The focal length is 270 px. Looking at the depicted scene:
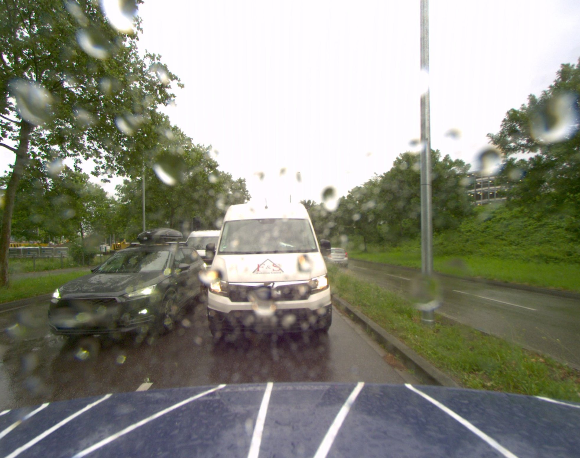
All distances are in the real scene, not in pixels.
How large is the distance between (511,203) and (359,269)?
30.5 feet

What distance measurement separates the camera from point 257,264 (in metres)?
4.37

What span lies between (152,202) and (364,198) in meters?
27.2

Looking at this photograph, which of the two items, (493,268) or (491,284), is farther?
(493,268)

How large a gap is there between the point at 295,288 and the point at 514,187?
46.3ft

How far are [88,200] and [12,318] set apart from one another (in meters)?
7.22

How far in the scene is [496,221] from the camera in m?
28.6

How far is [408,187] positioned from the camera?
23683 millimetres

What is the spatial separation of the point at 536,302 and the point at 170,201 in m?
25.7

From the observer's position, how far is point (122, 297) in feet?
13.0

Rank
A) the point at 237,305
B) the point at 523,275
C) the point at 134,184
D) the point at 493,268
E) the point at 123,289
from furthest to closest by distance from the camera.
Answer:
the point at 134,184 → the point at 493,268 → the point at 523,275 → the point at 123,289 → the point at 237,305

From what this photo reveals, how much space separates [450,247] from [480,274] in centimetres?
1431

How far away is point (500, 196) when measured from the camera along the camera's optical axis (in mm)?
13046

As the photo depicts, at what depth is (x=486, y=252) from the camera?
21.7 m

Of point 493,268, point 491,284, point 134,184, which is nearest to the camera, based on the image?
point 491,284

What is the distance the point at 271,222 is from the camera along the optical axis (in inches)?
209

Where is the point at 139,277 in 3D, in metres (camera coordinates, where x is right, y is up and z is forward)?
(-3.08, -0.98, 5.17)

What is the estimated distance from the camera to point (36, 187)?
34.7 ft

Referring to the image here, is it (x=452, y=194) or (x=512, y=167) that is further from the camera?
(x=452, y=194)

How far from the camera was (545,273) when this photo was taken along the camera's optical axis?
1394 centimetres

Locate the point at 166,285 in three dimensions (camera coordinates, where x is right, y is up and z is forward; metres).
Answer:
(-2.36, -1.08, 4.85)

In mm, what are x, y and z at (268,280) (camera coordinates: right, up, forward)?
(-336, -766, 3877)

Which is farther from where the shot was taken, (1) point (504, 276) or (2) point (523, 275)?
(2) point (523, 275)
